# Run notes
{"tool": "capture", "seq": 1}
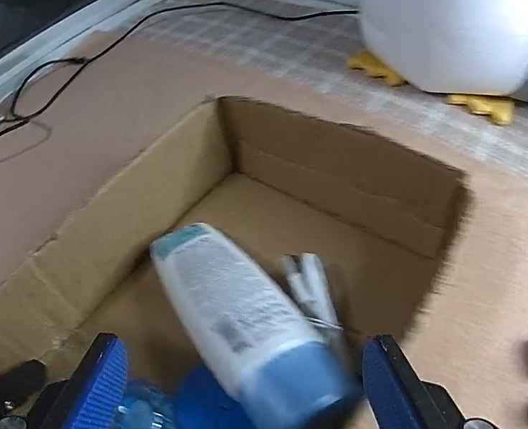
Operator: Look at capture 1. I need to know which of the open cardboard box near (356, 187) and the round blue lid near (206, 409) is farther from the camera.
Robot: open cardboard box
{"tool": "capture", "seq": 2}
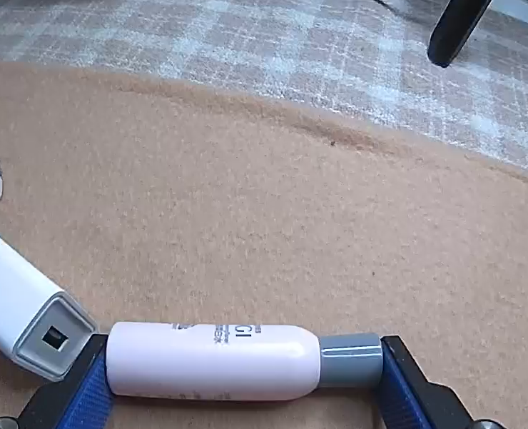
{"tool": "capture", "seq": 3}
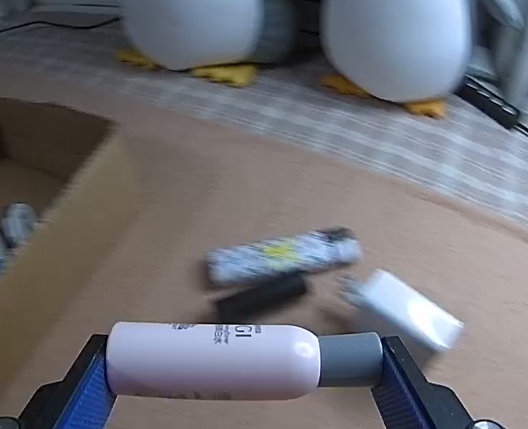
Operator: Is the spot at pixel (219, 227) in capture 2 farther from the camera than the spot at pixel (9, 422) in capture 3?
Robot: yes
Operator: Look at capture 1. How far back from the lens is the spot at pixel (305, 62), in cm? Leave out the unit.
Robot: 40.3
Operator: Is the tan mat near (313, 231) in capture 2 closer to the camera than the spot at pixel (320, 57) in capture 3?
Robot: yes
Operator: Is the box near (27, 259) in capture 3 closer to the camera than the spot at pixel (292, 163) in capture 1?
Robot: yes
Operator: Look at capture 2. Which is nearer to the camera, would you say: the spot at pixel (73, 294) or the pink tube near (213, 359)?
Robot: pink tube near (213, 359)
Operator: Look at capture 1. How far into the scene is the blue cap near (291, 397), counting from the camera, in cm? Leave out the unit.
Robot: 16.0
